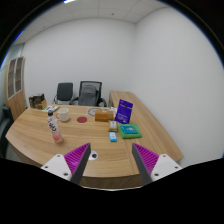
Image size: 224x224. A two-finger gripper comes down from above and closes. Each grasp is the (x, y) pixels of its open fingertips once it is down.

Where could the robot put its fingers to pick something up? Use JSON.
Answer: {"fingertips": [[46, 119], [56, 115]]}

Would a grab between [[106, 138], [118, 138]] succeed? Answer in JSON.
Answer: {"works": true}

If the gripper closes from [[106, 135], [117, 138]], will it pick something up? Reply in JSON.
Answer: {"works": true}

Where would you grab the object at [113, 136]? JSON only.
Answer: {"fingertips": [[107, 137], [116, 137]]}

